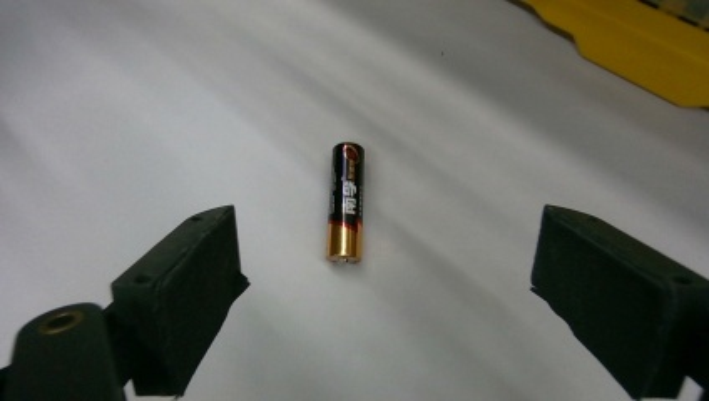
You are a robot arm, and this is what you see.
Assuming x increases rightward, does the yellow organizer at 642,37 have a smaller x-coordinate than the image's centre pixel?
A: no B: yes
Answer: A
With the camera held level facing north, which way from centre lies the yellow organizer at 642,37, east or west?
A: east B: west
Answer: A
